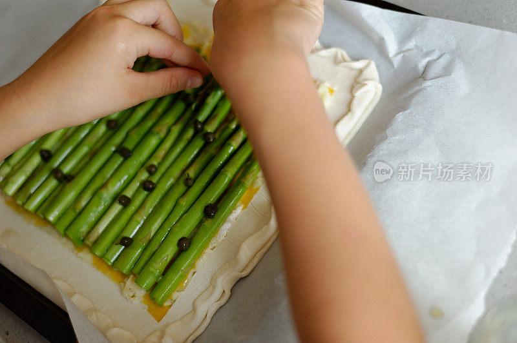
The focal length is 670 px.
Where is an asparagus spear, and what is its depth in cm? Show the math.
Position in the image: (155, 177)
Edge pixels: (97, 254), (220, 89)
Span in pixels = √((220 - 97)² + (254 - 89)²) = 206 px
True span ≈ 14.0 cm
Distance = focal length · true span / span in pixels = 670 · 14.0 / 206 = 45.5 cm
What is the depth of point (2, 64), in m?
0.534
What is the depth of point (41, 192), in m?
0.463
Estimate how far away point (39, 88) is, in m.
0.410
